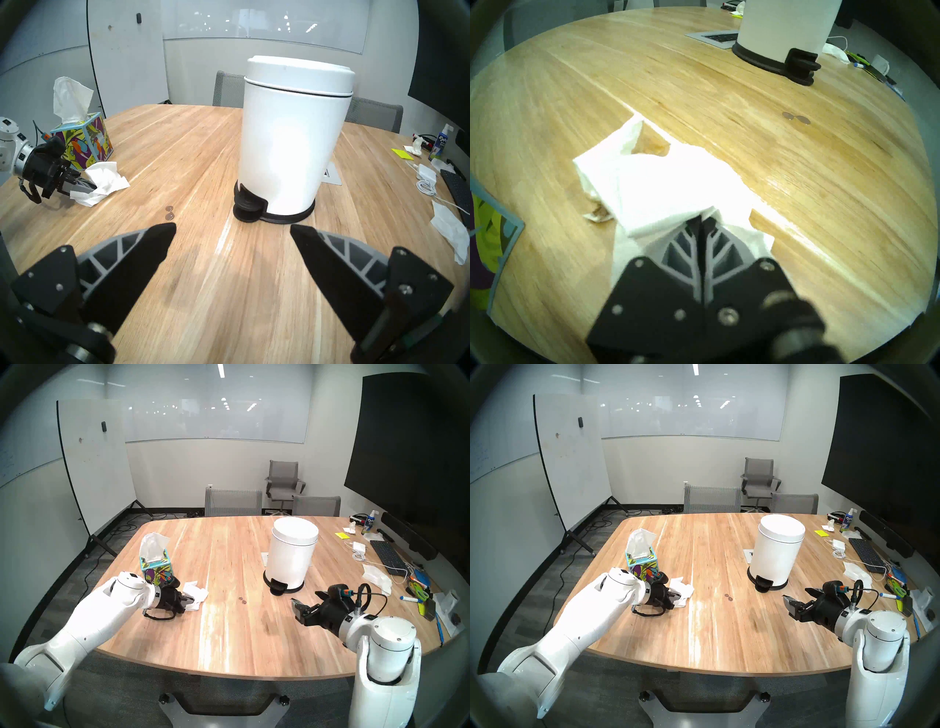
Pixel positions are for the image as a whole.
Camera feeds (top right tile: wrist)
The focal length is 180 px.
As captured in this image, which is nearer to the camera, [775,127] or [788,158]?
[788,158]

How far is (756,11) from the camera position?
0.838ft

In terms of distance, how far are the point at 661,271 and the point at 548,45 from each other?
0.538m

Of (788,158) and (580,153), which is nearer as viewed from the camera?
(580,153)

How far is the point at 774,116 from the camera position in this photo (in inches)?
8.22

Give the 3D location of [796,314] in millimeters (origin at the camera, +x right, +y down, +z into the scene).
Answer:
(28, 40, 46)

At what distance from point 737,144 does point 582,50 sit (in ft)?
1.130

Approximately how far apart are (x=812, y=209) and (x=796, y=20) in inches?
11.77

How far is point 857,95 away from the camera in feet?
1.113

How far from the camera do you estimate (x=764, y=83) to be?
26.5 centimetres

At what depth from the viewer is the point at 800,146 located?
18.4cm

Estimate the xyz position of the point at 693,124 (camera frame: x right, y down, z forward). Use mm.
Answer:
(-10, -56, 177)

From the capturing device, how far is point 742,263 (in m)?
0.074

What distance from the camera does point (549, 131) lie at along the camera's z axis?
0.483ft

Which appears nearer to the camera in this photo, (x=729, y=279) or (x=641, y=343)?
(x=641, y=343)

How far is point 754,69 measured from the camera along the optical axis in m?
0.294

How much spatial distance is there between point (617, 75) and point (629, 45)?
14.0 cm
